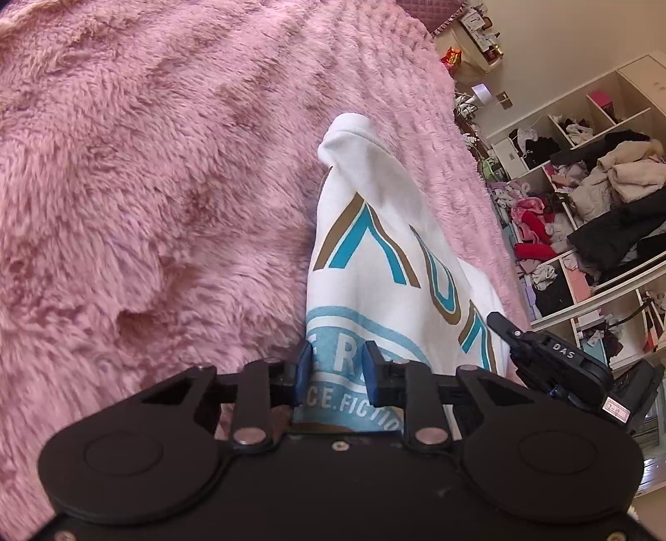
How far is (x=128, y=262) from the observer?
0.11 metres

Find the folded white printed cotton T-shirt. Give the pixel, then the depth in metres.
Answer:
[375,250], 0.191 metres

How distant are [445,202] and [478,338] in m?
0.24

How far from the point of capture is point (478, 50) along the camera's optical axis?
4.778 feet

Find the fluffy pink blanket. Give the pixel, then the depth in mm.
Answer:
(167, 187), 136 mm

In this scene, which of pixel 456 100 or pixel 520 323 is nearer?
pixel 520 323

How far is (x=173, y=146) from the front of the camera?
0.14 metres

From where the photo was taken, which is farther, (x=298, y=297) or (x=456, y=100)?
(x=456, y=100)

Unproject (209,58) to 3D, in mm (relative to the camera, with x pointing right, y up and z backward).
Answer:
(-105, 174, -188)

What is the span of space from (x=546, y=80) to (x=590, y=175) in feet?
2.81

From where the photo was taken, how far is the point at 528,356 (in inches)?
9.50

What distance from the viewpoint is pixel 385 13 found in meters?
1.00

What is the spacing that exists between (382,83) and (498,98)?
6.925 feet

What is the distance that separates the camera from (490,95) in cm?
119.1

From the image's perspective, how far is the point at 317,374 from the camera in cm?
13.8

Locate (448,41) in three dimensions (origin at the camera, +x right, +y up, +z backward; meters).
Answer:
(0.627, 1.378, -1.379)

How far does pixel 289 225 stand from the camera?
0.632ft

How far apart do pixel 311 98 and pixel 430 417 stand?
0.30 m

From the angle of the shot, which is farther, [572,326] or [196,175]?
[572,326]
